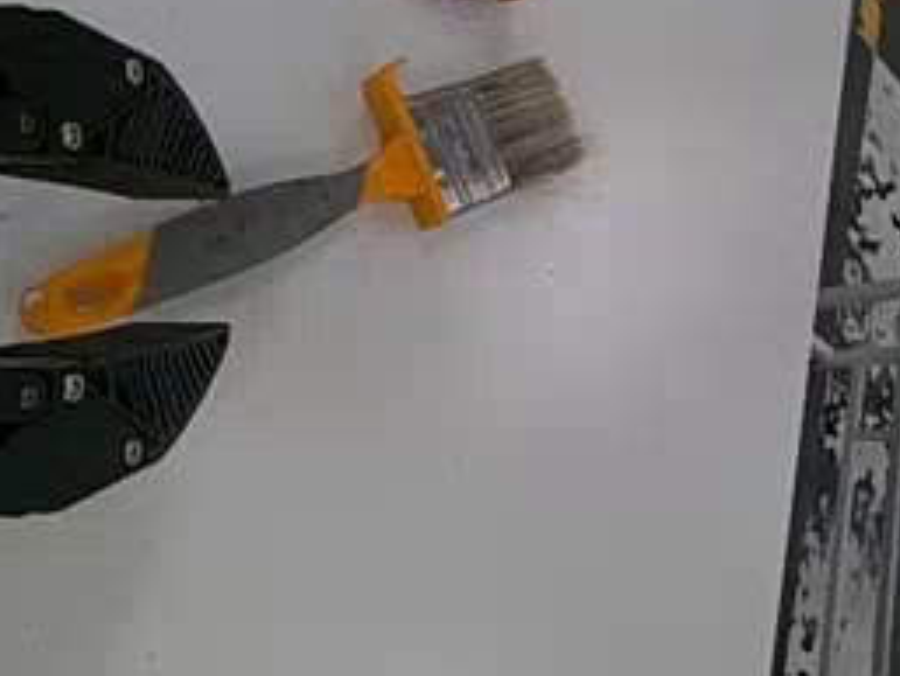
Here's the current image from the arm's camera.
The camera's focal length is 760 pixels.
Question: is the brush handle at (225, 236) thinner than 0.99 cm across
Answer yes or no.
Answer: No

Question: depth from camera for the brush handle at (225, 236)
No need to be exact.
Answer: 24 cm

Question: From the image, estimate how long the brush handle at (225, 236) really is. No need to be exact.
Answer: 11 cm

